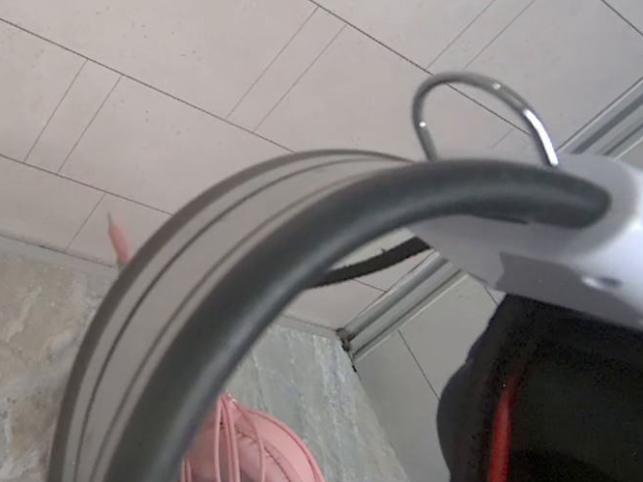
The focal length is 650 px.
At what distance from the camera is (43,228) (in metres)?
0.632

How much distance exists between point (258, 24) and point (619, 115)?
44.7 cm

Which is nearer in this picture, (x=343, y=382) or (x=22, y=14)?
(x=22, y=14)

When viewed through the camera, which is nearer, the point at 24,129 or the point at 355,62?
the point at 24,129

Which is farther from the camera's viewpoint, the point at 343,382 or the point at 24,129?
the point at 343,382

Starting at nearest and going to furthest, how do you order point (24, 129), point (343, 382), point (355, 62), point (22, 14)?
1. point (22, 14)
2. point (24, 129)
3. point (355, 62)
4. point (343, 382)

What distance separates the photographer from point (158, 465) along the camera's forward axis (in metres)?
0.077

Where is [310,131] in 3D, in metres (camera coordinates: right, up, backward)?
(-0.014, 0.103, -0.697)

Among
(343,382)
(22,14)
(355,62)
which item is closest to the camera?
(22,14)

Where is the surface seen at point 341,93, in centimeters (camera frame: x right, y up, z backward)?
(1.6, 13.5, -67.5)

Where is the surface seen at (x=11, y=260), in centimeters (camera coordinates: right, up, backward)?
(-28.8, -2.4, -57.2)

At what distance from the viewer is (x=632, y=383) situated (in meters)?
0.152

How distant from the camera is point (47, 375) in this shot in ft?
1.742

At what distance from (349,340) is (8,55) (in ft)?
2.111

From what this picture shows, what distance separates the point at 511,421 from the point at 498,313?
0.069 ft

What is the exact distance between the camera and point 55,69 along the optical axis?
510mm

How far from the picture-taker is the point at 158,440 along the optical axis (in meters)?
0.078

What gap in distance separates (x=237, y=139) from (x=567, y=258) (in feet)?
1.859

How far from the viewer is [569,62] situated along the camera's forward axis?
2.528 ft

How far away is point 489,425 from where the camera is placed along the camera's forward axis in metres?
0.170

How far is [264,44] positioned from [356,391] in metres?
0.463

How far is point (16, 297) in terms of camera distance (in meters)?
0.552

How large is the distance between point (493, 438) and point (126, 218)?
565mm
